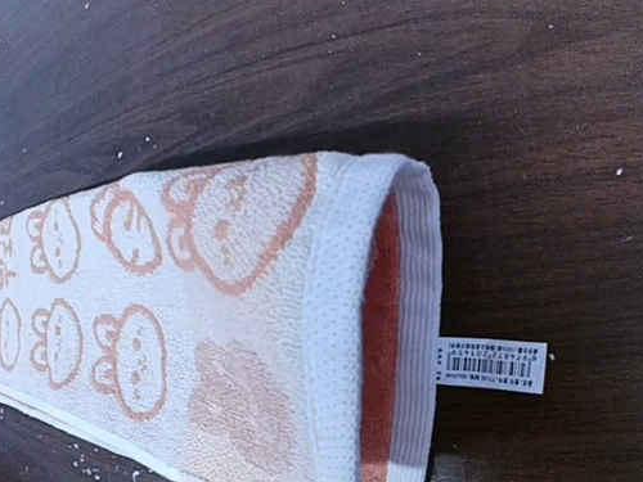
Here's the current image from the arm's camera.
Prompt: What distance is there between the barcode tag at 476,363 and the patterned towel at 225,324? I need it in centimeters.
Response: about 8.5 cm

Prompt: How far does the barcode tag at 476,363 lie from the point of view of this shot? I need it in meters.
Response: about 0.129 m

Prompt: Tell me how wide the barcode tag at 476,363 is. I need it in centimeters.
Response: about 1.5 cm

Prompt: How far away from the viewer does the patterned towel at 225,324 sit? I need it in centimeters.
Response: about 14.8 cm

